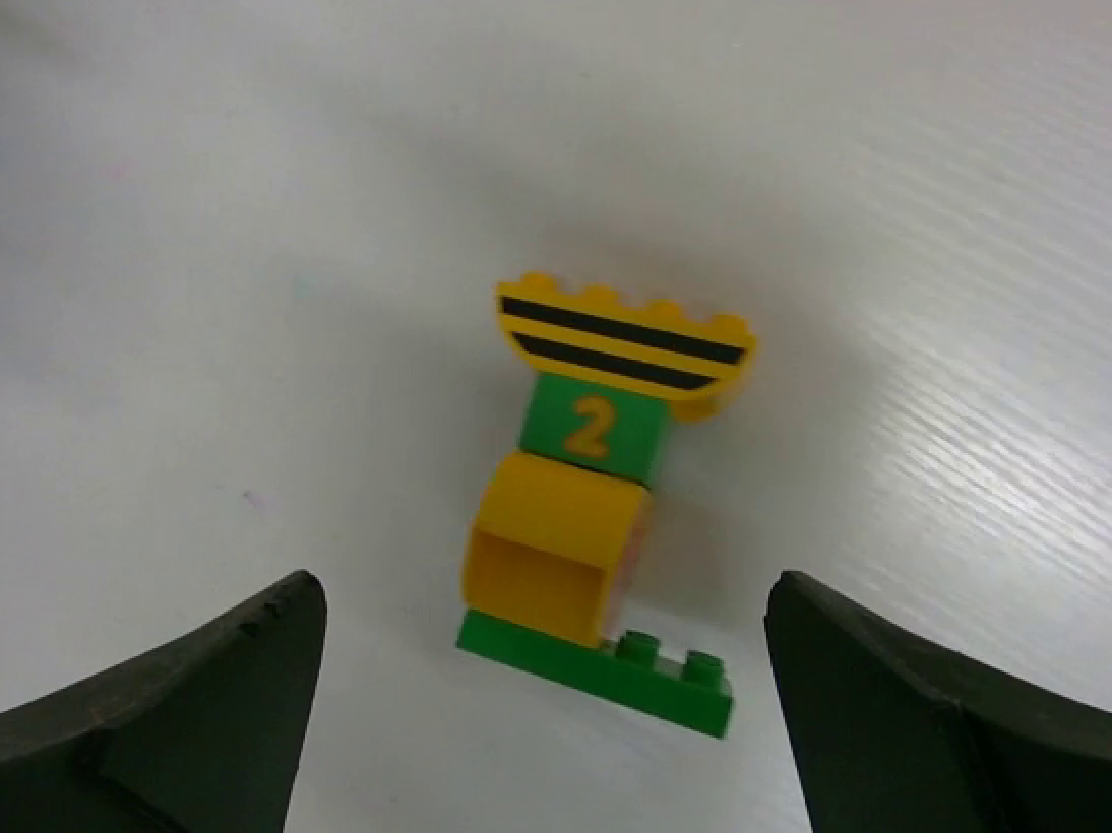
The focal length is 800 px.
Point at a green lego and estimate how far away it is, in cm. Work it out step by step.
Pixel: (623, 673)
Endpoints: (466, 614), (732, 702)
Apparent size = √((732 − 466)² + (702 − 614)²) = 280 px
Physical size ≈ 6.3 cm
Depth = focal length × physical size / apparent size = 800 × 6.3 / 280 = 18.0 cm
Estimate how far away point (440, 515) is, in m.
0.238
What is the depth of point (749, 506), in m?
0.215
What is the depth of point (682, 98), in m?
0.203
